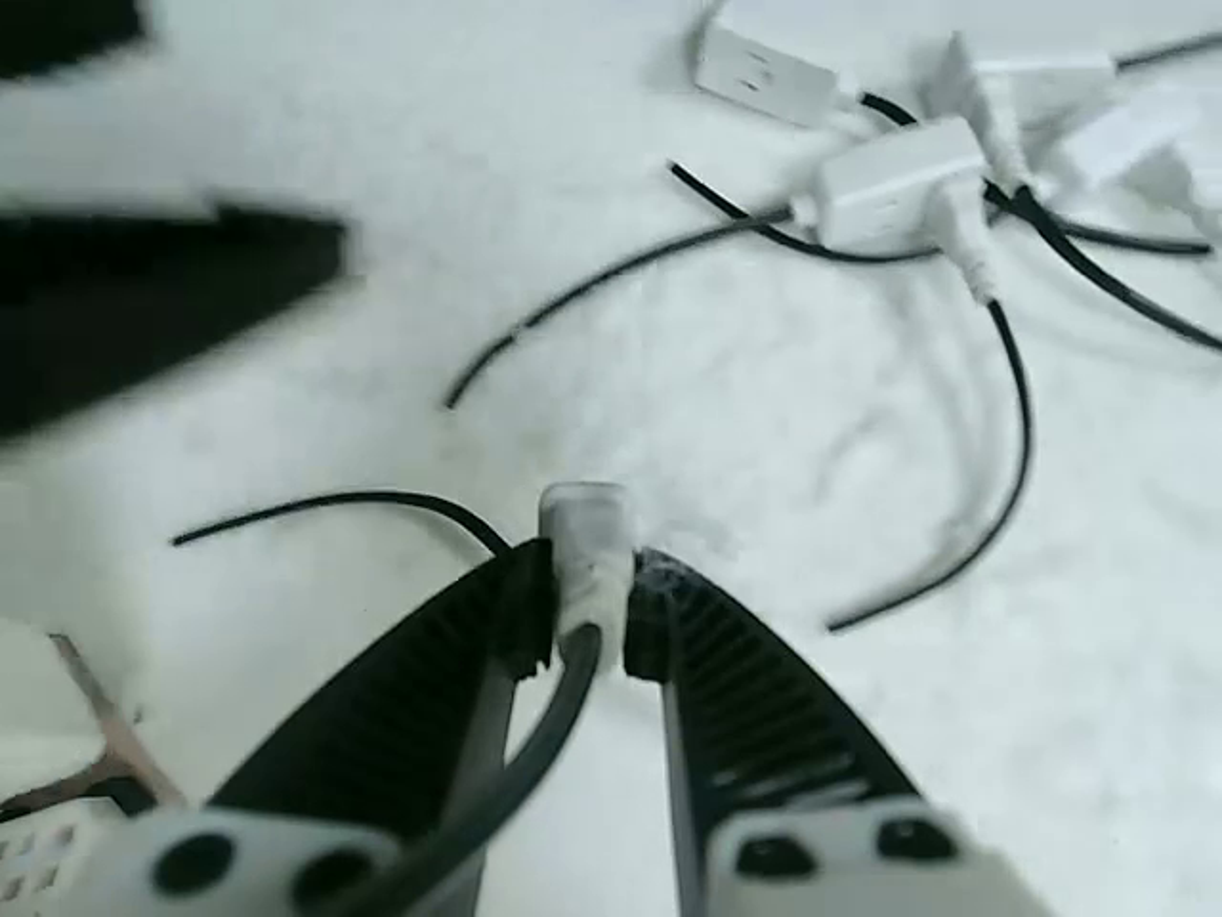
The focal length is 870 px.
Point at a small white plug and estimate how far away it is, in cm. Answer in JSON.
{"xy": [583, 520], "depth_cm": 13.3}
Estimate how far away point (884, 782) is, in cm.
8.5
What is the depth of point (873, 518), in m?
0.251
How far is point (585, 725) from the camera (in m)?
0.233
